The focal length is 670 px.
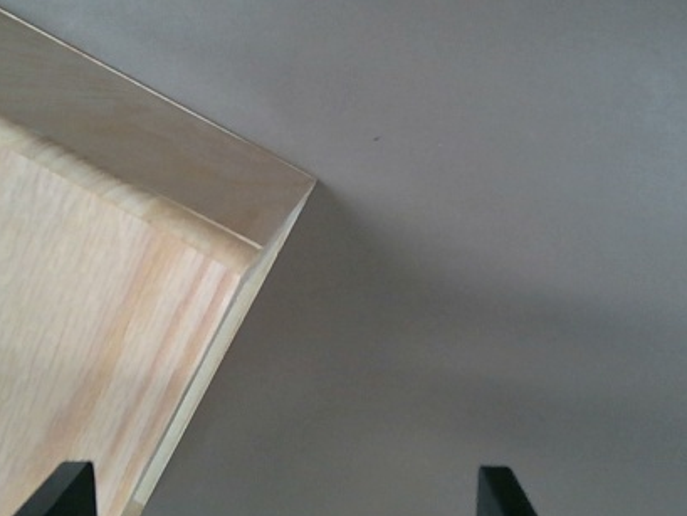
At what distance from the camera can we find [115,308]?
20.6cm

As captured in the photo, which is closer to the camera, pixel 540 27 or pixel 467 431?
pixel 540 27

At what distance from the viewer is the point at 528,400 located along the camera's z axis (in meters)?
0.506

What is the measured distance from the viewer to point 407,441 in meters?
0.525

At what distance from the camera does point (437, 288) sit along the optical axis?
485 millimetres

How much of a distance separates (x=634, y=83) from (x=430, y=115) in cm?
13.3

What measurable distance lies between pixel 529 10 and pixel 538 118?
2.72 inches

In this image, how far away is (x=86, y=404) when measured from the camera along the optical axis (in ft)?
0.734

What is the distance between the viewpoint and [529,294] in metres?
0.481

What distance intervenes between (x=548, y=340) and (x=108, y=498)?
34.7 centimetres

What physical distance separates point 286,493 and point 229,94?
12.50 inches

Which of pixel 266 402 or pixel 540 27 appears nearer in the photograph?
pixel 540 27

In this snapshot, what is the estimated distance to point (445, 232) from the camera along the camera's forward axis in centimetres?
47.2

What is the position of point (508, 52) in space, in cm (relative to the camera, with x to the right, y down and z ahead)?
(10.8, -13.5, 43.5)

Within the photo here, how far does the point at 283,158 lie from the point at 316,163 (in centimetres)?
2.4

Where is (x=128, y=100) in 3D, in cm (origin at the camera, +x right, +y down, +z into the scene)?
(-13.1, -9.7, 40.4)

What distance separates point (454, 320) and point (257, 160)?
0.185 m

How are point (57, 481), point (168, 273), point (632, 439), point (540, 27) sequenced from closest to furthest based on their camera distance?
point (57, 481) < point (168, 273) < point (540, 27) < point (632, 439)

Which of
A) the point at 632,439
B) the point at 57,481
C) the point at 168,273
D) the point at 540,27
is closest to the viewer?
the point at 57,481

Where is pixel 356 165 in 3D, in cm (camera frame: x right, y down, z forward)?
(0.9, -6.4, 46.3)

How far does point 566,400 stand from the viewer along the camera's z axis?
504 mm

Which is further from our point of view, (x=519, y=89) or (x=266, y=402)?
(x=266, y=402)

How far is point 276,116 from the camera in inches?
17.93
